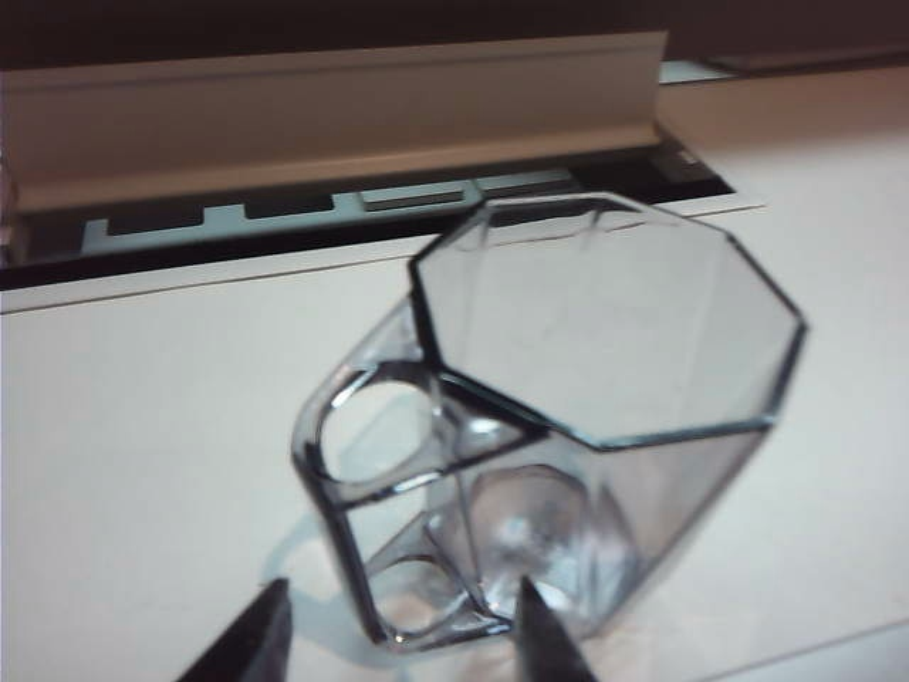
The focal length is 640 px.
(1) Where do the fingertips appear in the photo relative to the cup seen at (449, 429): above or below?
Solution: below
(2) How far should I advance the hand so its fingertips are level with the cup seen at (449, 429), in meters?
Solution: 0.03 meters
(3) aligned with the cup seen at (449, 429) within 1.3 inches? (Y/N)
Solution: Y
